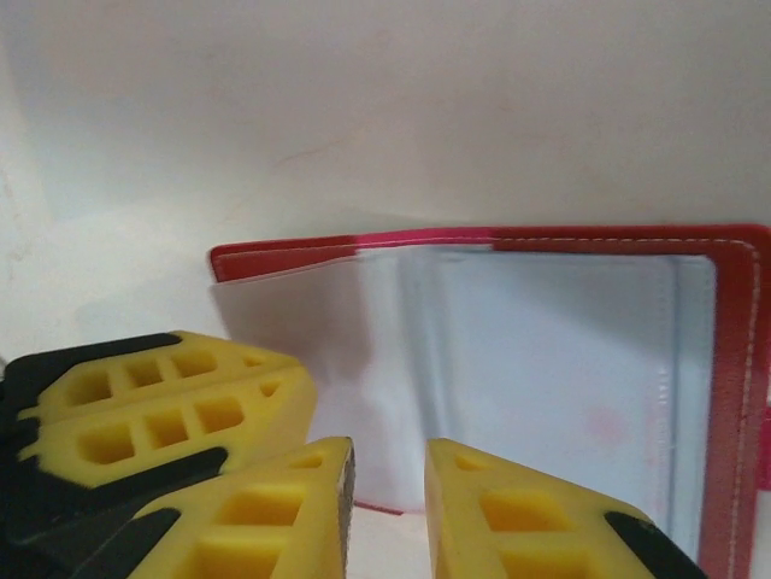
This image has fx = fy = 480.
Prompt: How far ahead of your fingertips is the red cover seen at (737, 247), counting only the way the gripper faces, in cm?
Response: 2.0 cm

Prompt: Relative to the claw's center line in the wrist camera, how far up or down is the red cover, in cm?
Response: up: 3.7 cm

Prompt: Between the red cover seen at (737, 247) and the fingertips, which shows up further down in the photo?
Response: the fingertips

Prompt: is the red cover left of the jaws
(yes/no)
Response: no

